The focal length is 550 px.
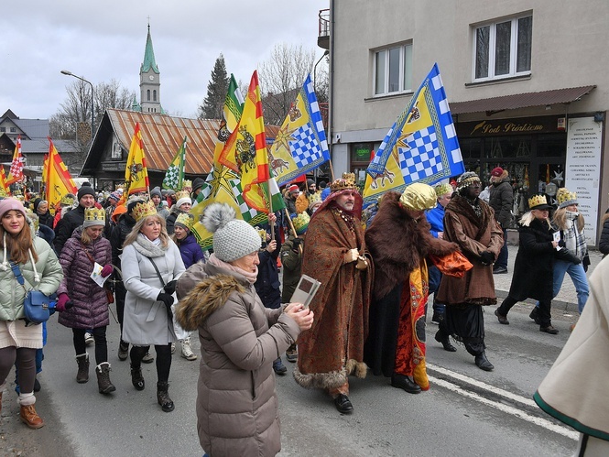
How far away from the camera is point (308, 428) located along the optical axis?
175 inches

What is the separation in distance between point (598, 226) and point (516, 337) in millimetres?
7907

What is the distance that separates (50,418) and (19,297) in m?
1.15

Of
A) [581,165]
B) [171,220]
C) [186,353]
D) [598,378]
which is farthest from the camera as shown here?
[581,165]

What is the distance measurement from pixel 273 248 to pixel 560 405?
10.6ft

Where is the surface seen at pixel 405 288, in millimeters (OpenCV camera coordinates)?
(952, 571, 5239)

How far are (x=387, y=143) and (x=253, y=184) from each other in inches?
81.2

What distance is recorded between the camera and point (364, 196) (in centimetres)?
699

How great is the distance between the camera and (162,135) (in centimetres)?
2782

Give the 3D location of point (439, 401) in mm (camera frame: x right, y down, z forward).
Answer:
(1196, 1539, 4929)

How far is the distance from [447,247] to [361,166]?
14869 millimetres

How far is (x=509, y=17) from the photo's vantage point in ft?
49.6

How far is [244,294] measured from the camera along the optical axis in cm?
277

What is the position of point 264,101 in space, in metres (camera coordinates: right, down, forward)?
(-2.96, -9.32, 40.47)

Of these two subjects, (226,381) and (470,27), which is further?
(470,27)

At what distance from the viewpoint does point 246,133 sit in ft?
19.1

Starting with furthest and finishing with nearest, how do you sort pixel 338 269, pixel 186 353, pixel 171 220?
pixel 171 220 → pixel 186 353 → pixel 338 269

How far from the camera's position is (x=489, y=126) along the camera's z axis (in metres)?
15.6

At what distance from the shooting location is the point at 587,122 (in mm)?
13470

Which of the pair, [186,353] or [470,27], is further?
[470,27]

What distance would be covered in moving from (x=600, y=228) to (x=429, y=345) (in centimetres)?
882

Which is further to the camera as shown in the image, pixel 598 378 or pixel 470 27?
pixel 470 27

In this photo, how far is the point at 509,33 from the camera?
15236mm
